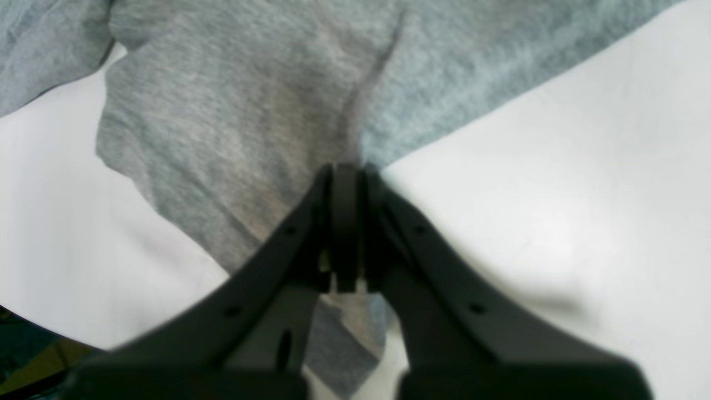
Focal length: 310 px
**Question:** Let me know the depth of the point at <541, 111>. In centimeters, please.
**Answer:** 11.5

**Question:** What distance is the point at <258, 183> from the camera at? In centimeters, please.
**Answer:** 13.1

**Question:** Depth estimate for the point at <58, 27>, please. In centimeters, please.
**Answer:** 15.1

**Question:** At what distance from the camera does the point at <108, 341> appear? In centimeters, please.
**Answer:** 18.5

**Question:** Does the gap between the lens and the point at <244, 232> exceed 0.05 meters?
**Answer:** Yes.

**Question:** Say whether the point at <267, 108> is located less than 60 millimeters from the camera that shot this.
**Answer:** No.

